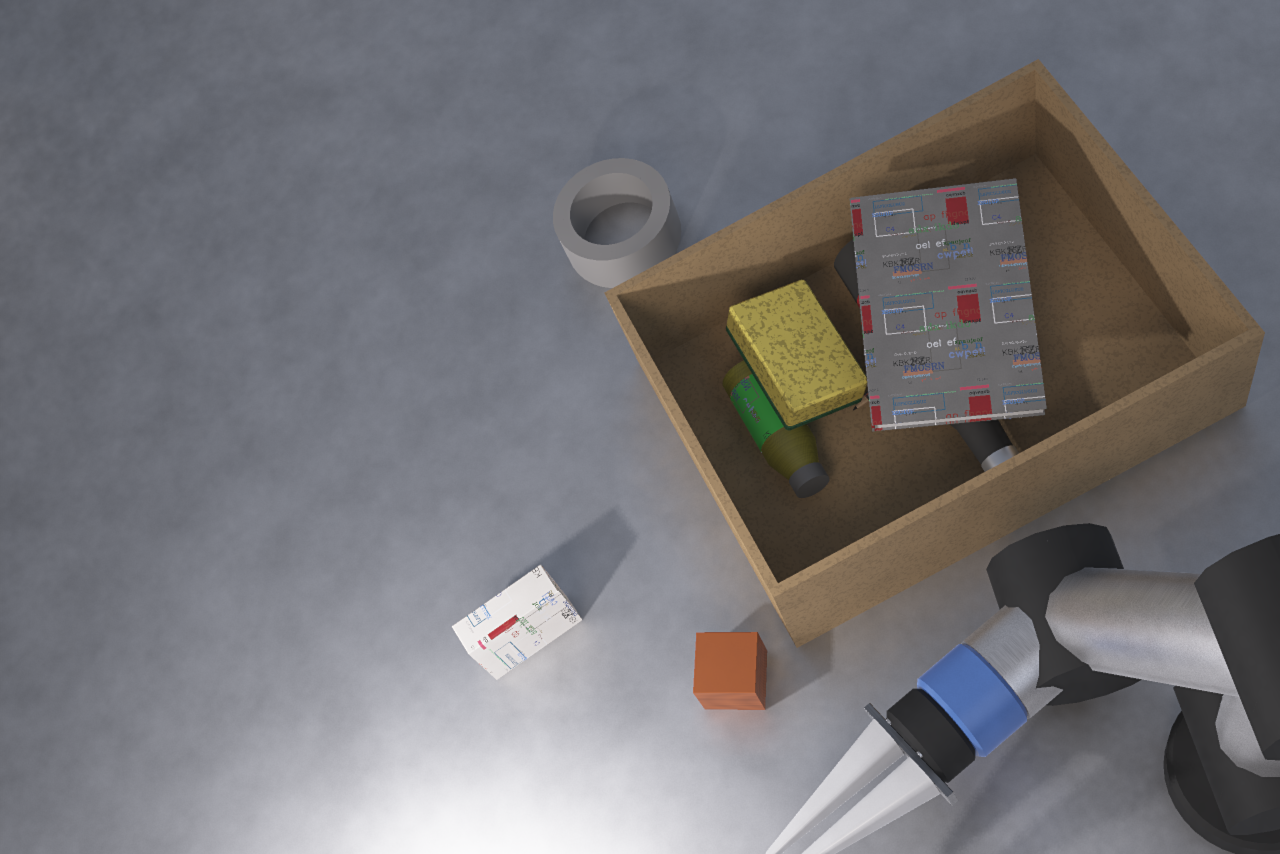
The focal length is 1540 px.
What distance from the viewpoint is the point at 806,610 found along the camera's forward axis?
1149 mm

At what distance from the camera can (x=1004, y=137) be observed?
1.302 metres

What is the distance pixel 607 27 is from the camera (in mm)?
1524

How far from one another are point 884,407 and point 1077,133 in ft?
0.912

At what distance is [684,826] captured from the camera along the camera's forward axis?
1.165 m

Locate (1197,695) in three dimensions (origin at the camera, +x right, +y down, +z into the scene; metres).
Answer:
(0.364, 0.175, 1.003)

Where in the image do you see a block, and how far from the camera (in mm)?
(730, 671), 1159 mm

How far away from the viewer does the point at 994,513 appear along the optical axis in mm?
1156

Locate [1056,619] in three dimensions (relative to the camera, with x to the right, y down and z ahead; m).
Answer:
(0.277, 0.128, 1.020)

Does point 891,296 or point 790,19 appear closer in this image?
point 891,296

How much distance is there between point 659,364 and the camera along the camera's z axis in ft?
4.398

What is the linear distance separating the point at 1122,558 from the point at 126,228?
1013 millimetres

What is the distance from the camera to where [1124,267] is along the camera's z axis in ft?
4.192

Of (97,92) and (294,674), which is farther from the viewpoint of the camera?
(97,92)

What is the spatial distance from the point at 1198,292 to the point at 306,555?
76.6 cm

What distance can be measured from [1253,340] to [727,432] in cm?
42.0

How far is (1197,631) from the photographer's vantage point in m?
0.865

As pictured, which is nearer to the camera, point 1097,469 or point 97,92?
point 1097,469
